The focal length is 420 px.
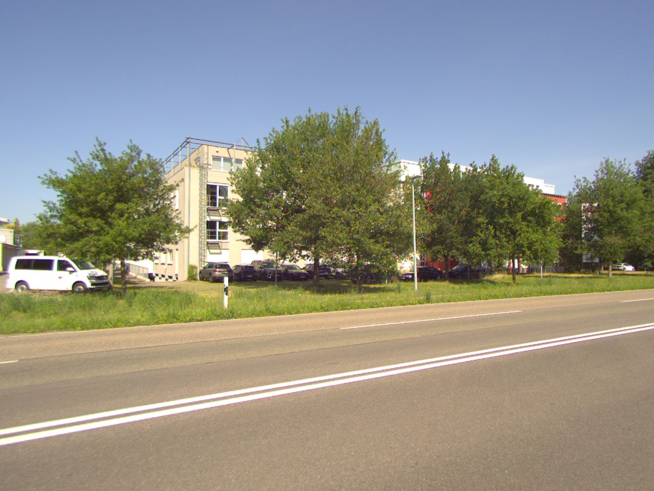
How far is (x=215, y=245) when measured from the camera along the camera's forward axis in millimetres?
41720

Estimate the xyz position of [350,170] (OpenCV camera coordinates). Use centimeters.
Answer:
(133, -402, 2321)

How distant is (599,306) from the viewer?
1233 cm

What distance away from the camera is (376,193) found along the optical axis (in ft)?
72.5

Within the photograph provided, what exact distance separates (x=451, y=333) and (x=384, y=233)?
15447mm

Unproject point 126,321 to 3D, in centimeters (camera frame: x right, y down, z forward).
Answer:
(-470, 170, 961)

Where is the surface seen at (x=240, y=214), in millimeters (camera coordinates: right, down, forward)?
(-5578, -1938, 26625)

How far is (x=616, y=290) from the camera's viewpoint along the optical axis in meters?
18.8

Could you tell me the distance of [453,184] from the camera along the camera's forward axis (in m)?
34.5

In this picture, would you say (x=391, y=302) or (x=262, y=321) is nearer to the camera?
(x=262, y=321)

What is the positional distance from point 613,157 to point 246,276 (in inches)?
1467

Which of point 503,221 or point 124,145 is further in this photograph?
point 503,221

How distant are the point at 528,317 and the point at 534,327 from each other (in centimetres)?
162

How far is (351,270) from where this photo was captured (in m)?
23.9

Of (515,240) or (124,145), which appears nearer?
(124,145)

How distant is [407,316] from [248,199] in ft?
61.7

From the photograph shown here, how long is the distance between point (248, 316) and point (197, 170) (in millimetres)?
33181

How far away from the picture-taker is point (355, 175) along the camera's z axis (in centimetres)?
2212

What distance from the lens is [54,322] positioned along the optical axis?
29.8 feet

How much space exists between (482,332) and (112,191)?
49.4 feet

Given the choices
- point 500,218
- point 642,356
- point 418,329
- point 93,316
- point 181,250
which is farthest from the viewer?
point 181,250

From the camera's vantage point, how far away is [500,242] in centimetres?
3135

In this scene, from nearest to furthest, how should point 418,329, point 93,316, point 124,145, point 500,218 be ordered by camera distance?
point 418,329 → point 93,316 → point 124,145 → point 500,218
